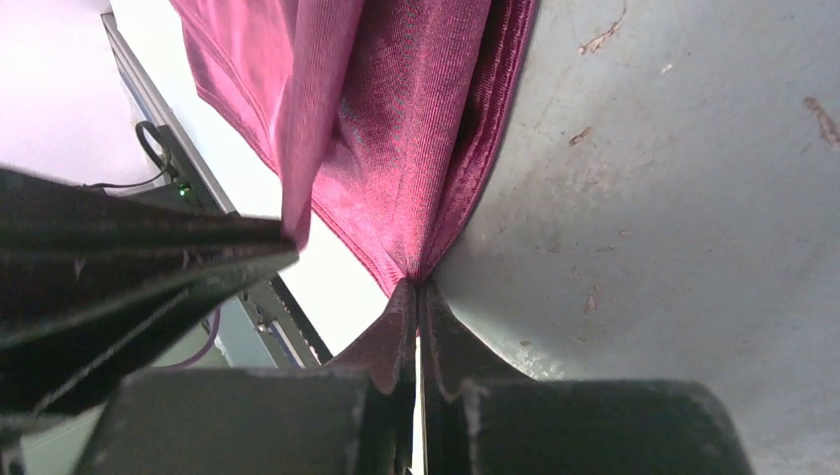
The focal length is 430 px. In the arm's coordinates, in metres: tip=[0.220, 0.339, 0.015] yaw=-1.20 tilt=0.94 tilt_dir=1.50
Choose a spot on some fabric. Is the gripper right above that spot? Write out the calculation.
Fabric: pixel (360, 86)
Going straight down, the gripper lands at: (429, 281)
Error right in the picture ≈ -0.026 m
Error up in the picture ≈ 0.064 m
Picture right, in the arm's axes = (cos(yaw), sin(yaw)) = (cos(-1.20), sin(-1.20)) = (0.362, -0.932)
Picture up, in the arm's axes = (-sin(yaw), cos(yaw)) = (0.932, 0.362)
Move = error right · picture right + error up · picture up = -0.026 · (0.362, -0.932) + 0.064 · (0.932, 0.362) = (0.050, 0.047) m
New position = tip + move = (0.220, 0.339) + (0.050, 0.047) = (0.270, 0.386) m
Distance to move = √(0.050² + 0.047²) = 0.069 m
Lined up (within 0.02 m)? 0.069 ≥ 0.02, so no
